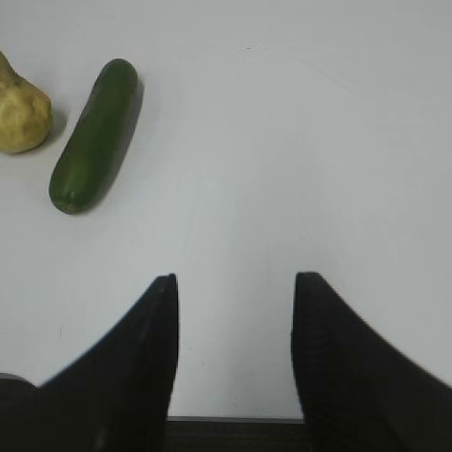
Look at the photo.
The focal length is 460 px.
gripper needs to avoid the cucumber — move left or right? right
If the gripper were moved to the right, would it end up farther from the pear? yes
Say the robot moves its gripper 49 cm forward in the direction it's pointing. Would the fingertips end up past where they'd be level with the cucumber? yes
